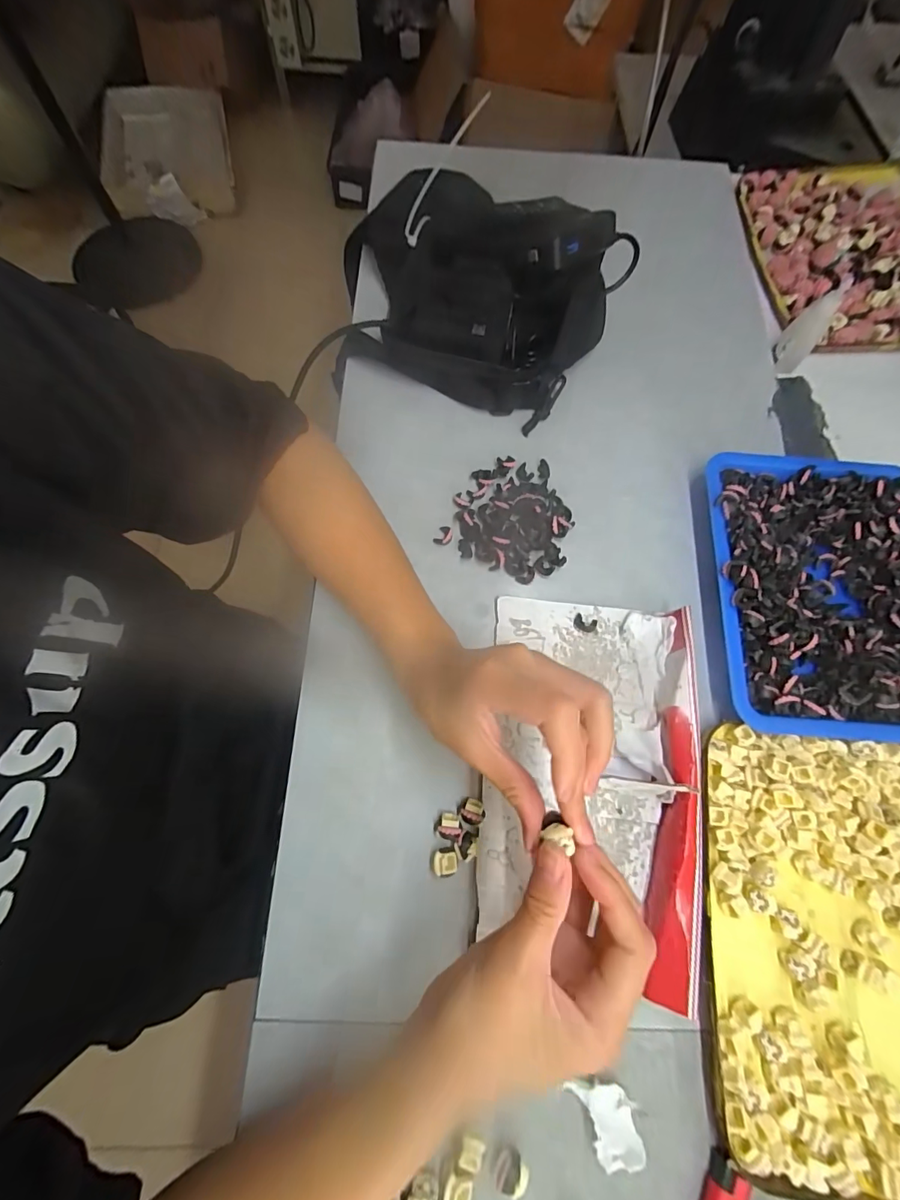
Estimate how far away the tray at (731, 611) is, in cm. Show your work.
Opposite edges: (800, 457), (800, 736)
Physical size ≈ 20.7 cm
Size in the image = 736 - 457 = 279 px
Focal length ≈ 460 px
Depth = focal length × physical size / size in the image = 460 × 20.7 / 279 = 34.1 cm
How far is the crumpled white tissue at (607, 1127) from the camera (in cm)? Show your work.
Opposite edges: (591, 1081), (634, 1174)
Physical size ≈ 5.5 cm
Size in the image = √((634 - 591)² + (1174 - 1081)²) = 102 px
Depth = focal length × physical size / size in the image = 460 × 5.5 / 102 = 24.8 cm
